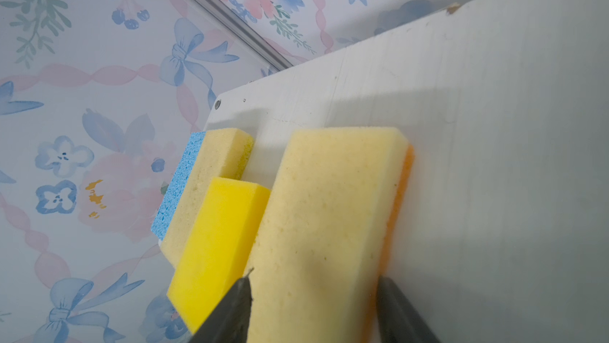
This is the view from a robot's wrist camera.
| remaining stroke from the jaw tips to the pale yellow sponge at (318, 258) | 12 mm |
